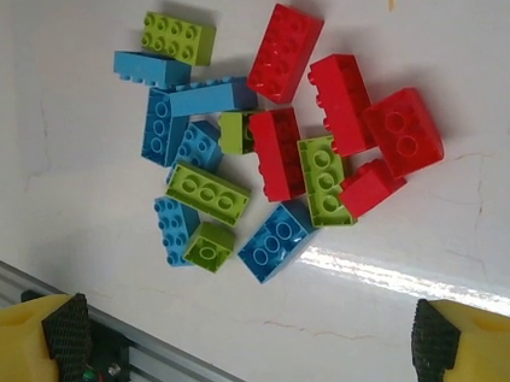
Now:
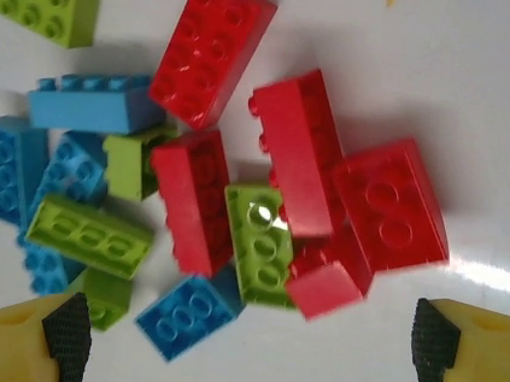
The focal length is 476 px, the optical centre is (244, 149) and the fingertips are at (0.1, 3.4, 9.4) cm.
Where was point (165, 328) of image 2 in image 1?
[260, 254]
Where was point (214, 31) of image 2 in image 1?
[285, 38]
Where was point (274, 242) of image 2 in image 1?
[332, 177]
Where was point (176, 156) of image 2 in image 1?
[265, 118]
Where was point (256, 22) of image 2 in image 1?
[311, 30]
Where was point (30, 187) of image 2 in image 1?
[171, 156]
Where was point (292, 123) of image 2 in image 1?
[335, 85]
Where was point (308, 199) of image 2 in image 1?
[349, 134]
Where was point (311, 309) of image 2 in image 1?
[357, 210]
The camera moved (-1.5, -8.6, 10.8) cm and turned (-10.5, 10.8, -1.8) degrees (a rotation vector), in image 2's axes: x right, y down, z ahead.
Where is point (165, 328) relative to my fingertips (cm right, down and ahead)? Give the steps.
Same point in image 1: (260, 254)
Lens distortion: small
Corrected for the turn = (260, 254) rotated by (10.5, -10.8, 1.8) degrees = (168, 165)
Shift in y = 165 - 328 = -163 px
Pixels from centre = 165 - 149 = 16 px
Depth = (focal length · move down - pixels from centre · move ahead) / shift = (476 · (-8.6) - 16 · 10.8) / (-163) = (-4093.6 - 172.8) / (-163) = -4266.4 / (-163) = 26.2 cm
Right of the camera = (x - centre x) · depth / focal length = (165 - 244) · 26.2 / 476 = -4.3 cm
Down from the camera = (y - centre y) · depth / focal length = (328 - 149) · 26.2 / 476 = 9.9 cm
Offset = (right, down, depth) - fingertips = (-4.3, 9.9, 26.2) - (0.1, 3.4, 9.4) = (-4.4, 6.5, 16.8) cm
Between the fingers? no
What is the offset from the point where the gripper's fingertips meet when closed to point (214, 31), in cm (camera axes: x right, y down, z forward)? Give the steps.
Same point in image 1: (285, 38)
Lens distortion: small
Corrected for the turn = (285, 38) rotated by (10.5, -10.8, 1.8) degrees = (200, -60)
Shift in y = -60 - 31 = -91 px
Pixels from centre = -60 - 149 = -209 px
Depth = (focal length · move down - pixels from centre · move ahead) / shift = (476 · (-8.6) - (-209) · 10.8) / (-91) = (-4093.6 - (-2257.2)) / (-91) = -1836.4 / (-91) = 20.2 cm
Right of the camera = (x - centre x) · depth / focal length = (214 - 244) · 20.2 / 476 = -1.3 cm
Down from the camera = (y - centre y) · depth / focal length = (31 - 149) · 20.2 / 476 = -5.0 cm
Offset = (right, down, depth) - fingertips = (-1.3, -5.0, 20.2) - (0.1, 3.4, 9.4) = (-1.4, -8.4, 10.8) cm
Between the fingers? no
